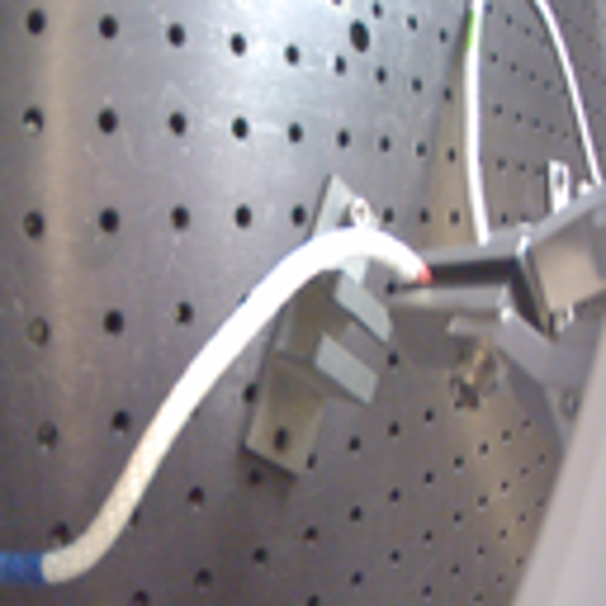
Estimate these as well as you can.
depth from camera for the point at x=343, y=366
Answer in millimeters. Leave out the unit.
Answer:
166
Guess how far the black perforated board seen at x=144, y=168 is from the lens. Answer in millimeters. Leave out the unit.
Answer:
152
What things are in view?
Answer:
A metal board full of holes, a grey metal bracket, white cables, one with a blue section, and some grey and black hardware on the right.
I'd like the distance from the camera to the point at x=300, y=437. Answer in millimeters. Leave out the unit.
Answer:
187
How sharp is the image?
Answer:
Blurry and low resolution
Checking: how far is the black perforated board seen at x=144, y=168 from the point at x=423, y=82, in millimeters? Leave out the unit.
Answer:
143
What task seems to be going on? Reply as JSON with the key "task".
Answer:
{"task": "possibly routing or plugging in a cable"}
